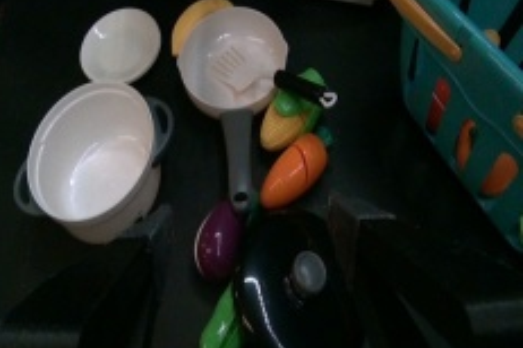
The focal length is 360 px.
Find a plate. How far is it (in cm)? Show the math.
Pixel: (123, 44)
Opposite edges: (82, 46), (159, 46)
Span in the image = 159 - 82 = 77 px
Real span ≈ 9.4 cm
Distance = focal length · real span / span in the image = 360 · 9.4 / 77 = 43.9 cm
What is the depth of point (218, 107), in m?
0.356
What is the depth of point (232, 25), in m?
0.410
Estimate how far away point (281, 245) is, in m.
0.295
